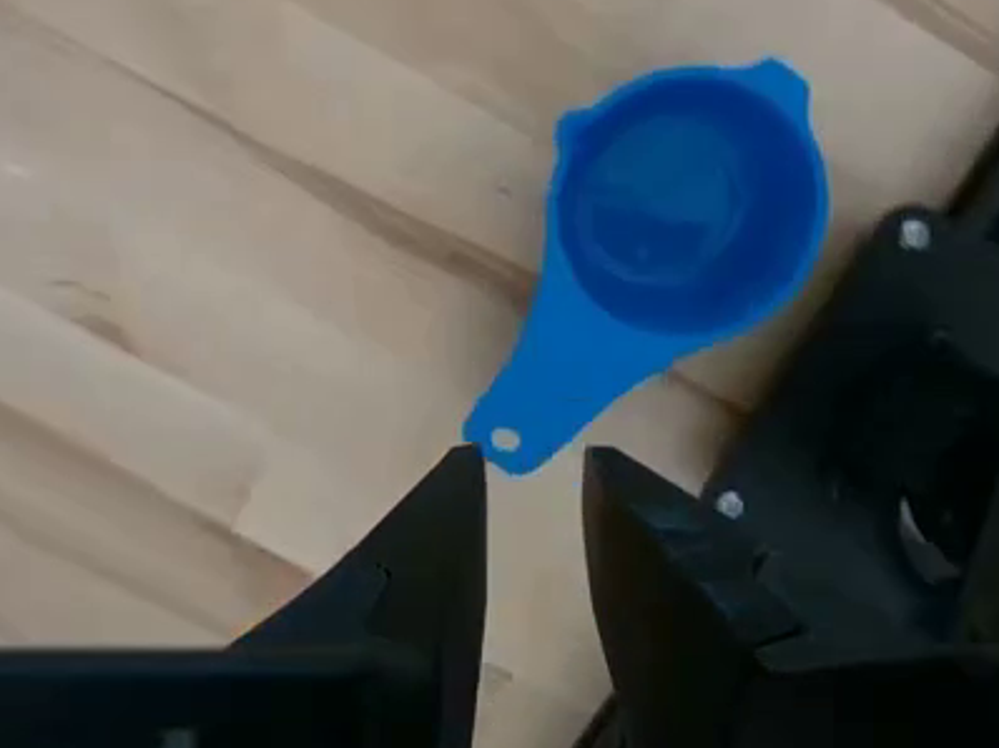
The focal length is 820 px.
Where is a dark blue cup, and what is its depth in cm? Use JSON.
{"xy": [689, 199], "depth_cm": 27.5}
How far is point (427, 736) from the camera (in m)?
0.06
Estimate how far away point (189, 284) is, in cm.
29.3
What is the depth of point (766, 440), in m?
0.28
